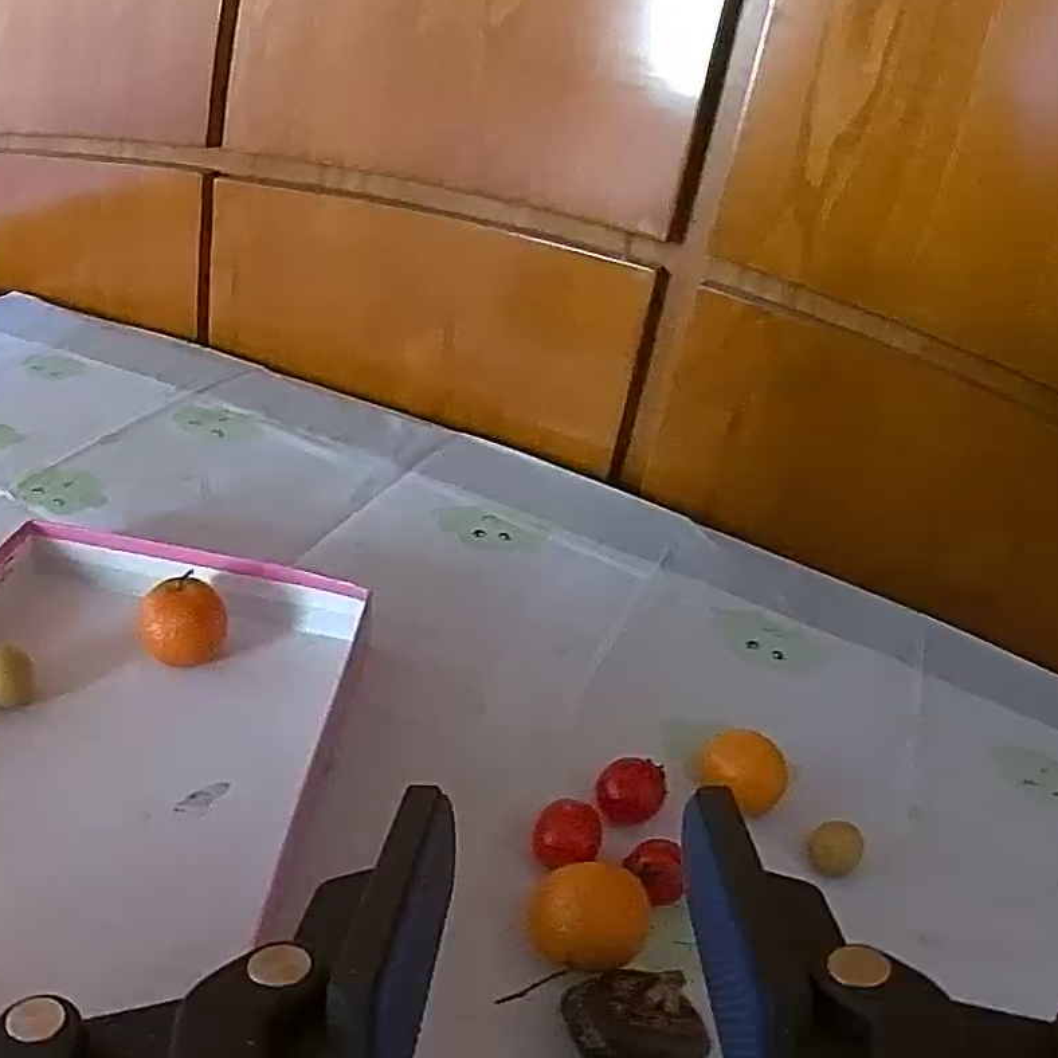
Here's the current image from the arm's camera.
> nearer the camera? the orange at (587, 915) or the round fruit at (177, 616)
the orange
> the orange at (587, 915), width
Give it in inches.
1.6 in
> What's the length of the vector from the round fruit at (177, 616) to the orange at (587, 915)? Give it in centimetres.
20.2 cm
